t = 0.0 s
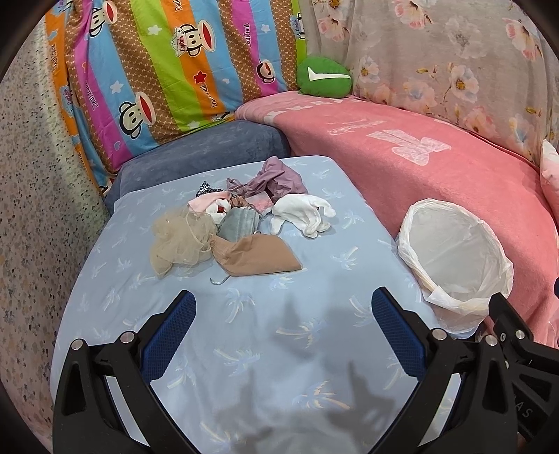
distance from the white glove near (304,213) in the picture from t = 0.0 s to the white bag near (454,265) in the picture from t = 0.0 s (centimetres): 38.2
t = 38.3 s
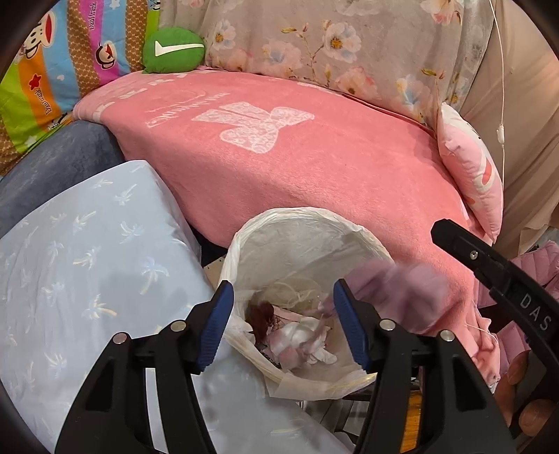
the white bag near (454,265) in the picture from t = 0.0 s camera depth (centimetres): 38.1
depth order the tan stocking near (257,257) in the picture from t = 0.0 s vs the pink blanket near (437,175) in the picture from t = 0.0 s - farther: pink blanket
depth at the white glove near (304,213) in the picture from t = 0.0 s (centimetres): 35.8
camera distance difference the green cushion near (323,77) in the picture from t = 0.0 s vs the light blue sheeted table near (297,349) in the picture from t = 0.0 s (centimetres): 83.4
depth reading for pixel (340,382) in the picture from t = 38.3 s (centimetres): 16.9
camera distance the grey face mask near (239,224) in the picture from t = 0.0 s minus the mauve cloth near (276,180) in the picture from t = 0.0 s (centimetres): -5.1
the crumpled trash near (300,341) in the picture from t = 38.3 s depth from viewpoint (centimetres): 31.6
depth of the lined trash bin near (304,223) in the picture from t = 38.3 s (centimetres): 32.2
